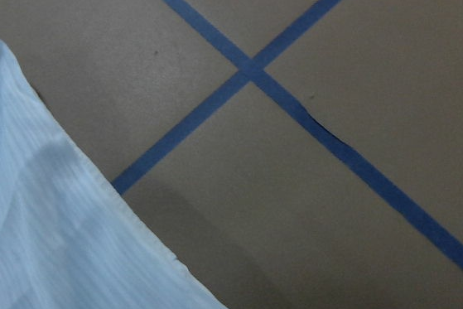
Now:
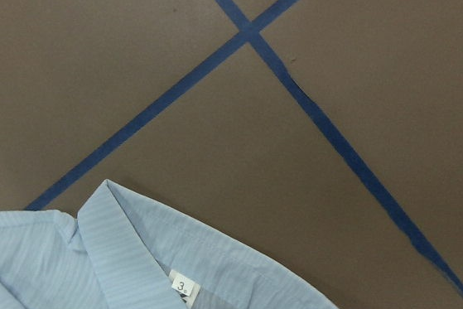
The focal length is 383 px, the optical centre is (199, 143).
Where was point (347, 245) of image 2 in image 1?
out of view
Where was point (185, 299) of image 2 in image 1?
out of view
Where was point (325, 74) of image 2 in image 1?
[354, 110]
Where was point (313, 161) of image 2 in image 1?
[362, 221]
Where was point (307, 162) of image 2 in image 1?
[354, 224]
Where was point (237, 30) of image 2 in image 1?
[236, 69]
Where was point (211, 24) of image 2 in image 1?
[203, 64]
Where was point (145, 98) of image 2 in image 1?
[122, 158]
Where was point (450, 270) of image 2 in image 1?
out of view
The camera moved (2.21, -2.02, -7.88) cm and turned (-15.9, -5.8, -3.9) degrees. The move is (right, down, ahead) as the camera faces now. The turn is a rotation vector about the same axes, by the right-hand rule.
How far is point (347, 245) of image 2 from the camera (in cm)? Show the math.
Match in image 1: out of view, so can't triangulate
Estimated depth ≈ 26.4 cm
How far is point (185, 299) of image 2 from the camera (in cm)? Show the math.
Match in image 1: out of view, so can't triangulate
Estimated depth ≈ 26.9 cm
